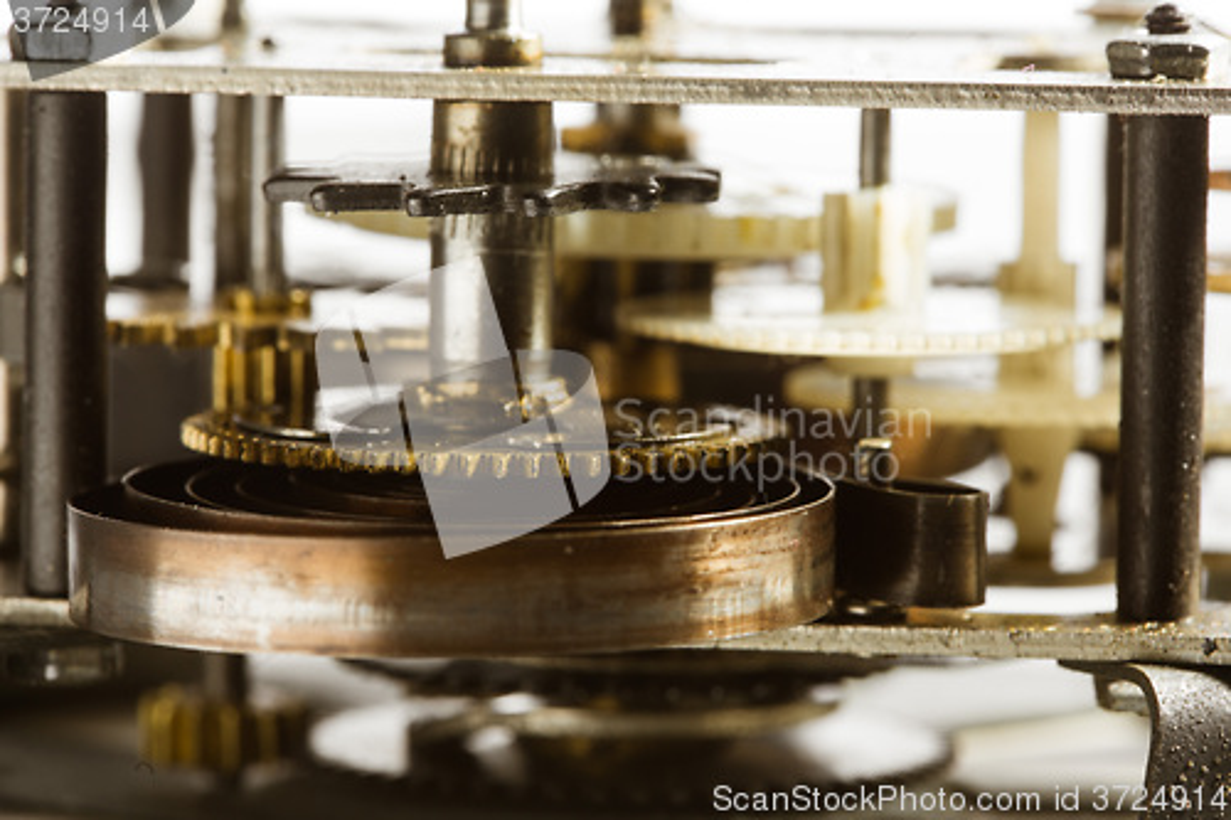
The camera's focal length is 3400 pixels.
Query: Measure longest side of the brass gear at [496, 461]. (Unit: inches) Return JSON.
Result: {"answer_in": 1}
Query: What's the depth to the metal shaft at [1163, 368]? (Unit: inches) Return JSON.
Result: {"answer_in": 6}
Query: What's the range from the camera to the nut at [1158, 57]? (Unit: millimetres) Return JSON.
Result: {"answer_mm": 144}
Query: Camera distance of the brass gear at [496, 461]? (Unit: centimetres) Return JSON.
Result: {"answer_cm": 14}
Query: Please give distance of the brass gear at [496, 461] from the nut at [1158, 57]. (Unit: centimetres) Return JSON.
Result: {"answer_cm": 3}
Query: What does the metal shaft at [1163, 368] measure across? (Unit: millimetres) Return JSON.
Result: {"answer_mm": 3}
